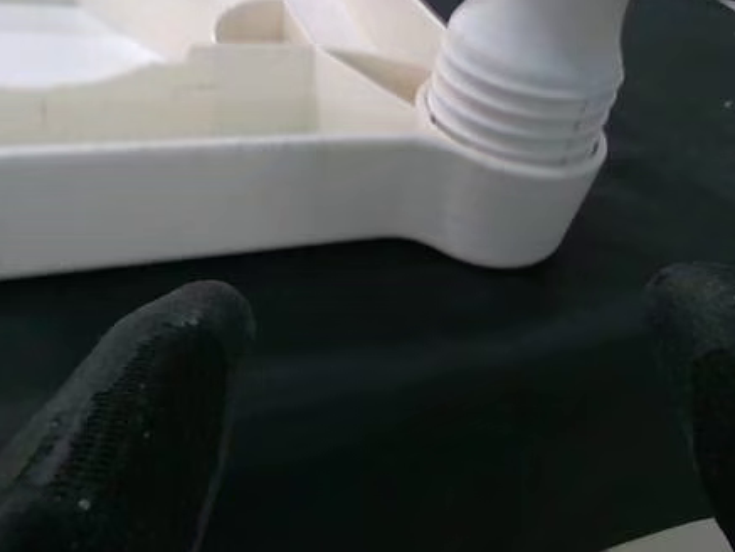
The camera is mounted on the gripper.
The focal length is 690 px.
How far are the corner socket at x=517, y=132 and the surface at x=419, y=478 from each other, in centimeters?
around 9.7 centimeters
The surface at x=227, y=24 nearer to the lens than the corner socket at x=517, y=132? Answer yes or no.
no
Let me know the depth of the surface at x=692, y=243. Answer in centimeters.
around 24.7 centimeters
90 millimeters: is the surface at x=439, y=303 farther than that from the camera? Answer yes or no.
yes
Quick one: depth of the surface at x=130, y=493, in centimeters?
around 6.6 centimeters
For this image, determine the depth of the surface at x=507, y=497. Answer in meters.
around 0.201 meters
